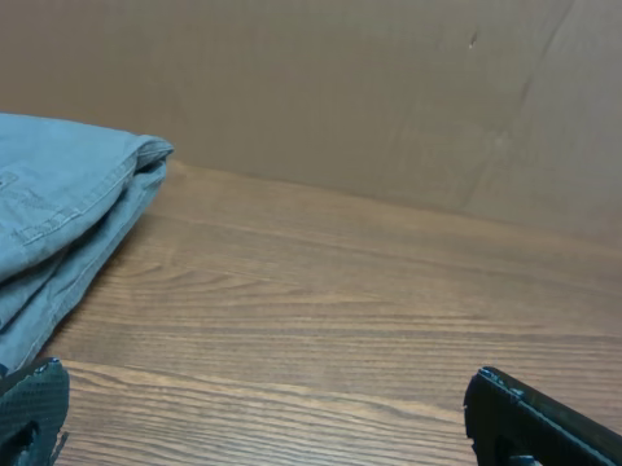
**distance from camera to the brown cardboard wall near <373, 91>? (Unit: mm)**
566 mm

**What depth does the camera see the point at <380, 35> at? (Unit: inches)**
20.8 in

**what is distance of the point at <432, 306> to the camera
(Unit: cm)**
44.3 cm

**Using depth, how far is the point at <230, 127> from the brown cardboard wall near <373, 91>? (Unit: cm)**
19.8 cm

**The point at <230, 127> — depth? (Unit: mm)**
570 mm

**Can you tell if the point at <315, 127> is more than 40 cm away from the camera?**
Yes

